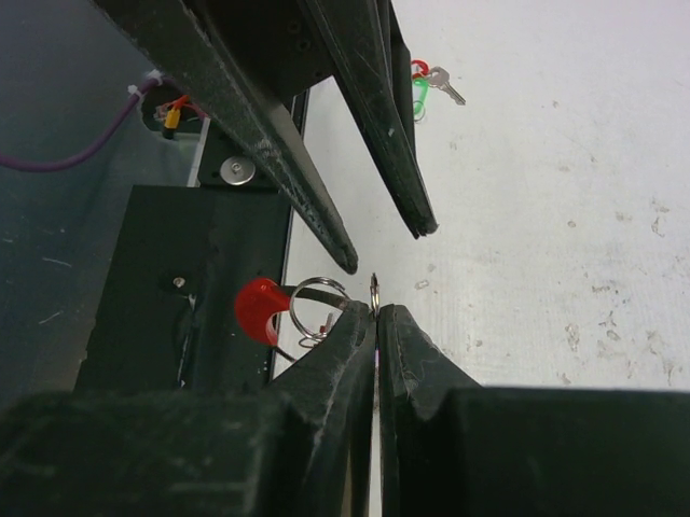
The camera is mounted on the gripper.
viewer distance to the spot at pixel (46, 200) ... 0.41 m
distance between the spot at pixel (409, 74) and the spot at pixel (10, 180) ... 0.40 m
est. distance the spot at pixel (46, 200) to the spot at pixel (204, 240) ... 0.14 m
